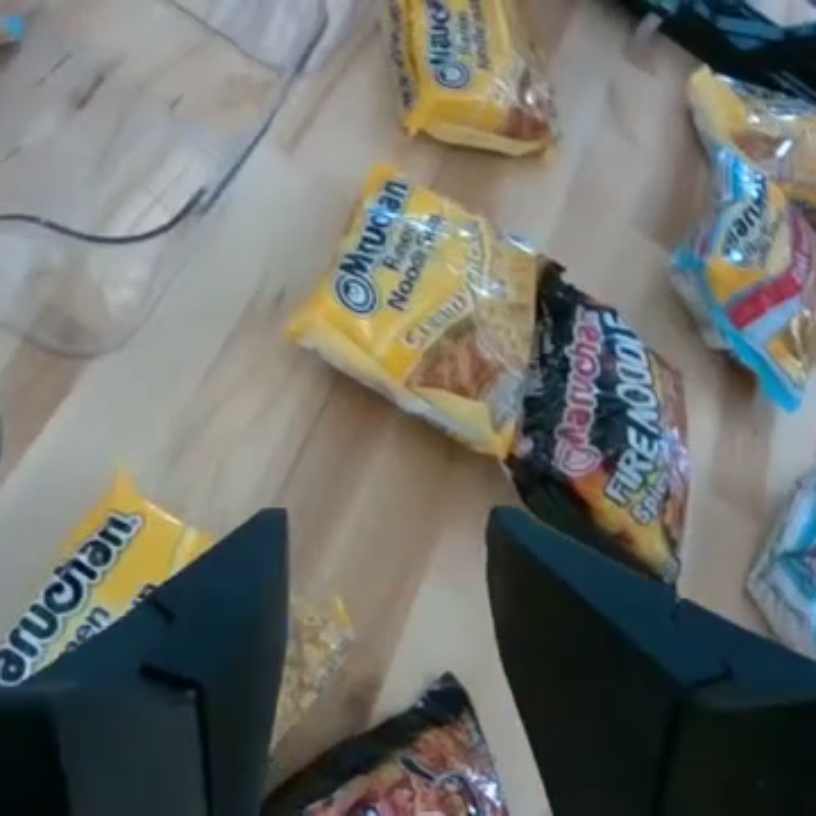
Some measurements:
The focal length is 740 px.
three-part end effector move to the yellow packet @ <128, 547>: Left by 78 millimeters, down by 77 millimeters and forward by 132 millimeters
the yellow-orange Maruchan packet @ <415, 318> offset from the gripper tips along pointing direction: 231 millimeters
the yellow-orange Maruchan packet @ <415, 318> offset from gripper (L/R): Right by 33 millimeters
